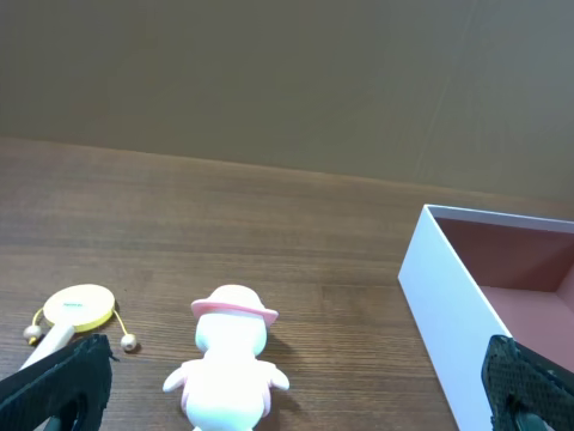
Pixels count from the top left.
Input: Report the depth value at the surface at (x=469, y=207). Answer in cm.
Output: 59.2 centimeters
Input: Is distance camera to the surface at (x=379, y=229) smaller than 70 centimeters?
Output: yes
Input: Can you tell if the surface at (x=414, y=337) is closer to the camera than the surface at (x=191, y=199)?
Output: yes
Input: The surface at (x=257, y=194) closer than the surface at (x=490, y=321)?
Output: no
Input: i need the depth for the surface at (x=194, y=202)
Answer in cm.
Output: 49.1 centimeters
